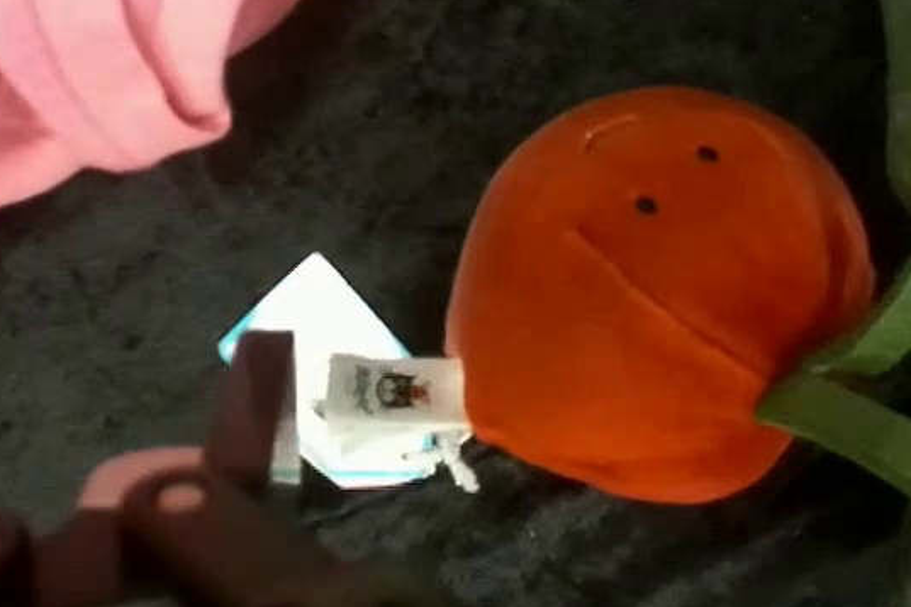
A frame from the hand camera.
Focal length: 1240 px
The physical width of the red-orange plush toy comes out to 6.2 cm.
Seen from the camera, the red-orange plush toy lies at a depth of 20.3 cm.
